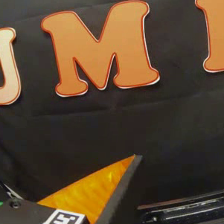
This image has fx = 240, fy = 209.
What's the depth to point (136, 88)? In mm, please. Roughly 812 mm.
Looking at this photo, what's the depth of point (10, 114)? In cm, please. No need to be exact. Close to 91 cm.
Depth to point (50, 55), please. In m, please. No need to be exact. Somewhere near 0.80 m.
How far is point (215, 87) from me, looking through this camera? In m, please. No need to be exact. Approximately 0.79 m.
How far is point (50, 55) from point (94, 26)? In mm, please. I'd say 195 mm.
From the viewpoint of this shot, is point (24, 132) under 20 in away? No
